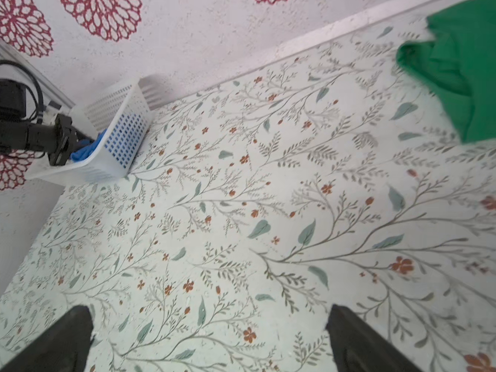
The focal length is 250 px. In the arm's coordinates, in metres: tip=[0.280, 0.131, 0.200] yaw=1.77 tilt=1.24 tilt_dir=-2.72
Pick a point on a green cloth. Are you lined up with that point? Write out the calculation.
Green cloth: at (493, 66)
Where the gripper would land if lowered vertically: (326, 368)
Offset right in the picture ~ 0.237 m
Offset up in the picture ~ 0.219 m
Picture right, in the arm's axes = (cos(yaw), sin(yaw)) = (cos(1.77), sin(1.77)) = (-0.198, 0.980)
Picture up, in the arm's axes = (-sin(yaw), cos(yaw)) = (-0.980, -0.198)
Move = offset right * picture right + offset up * picture up = 0.237 * (-0.198, 0.980) + 0.219 * (-0.980, -0.198) = (-0.262, 0.189) m
Goal = tip + move = (0.280, 0.131) + (-0.262, 0.189) = (0.018, 0.320) m
Distance to move = sqrt((-0.262)**2 + 0.189**2) = 0.323 m
Lined up (within 0.02 m)? 0.323 >= 0.02, so no
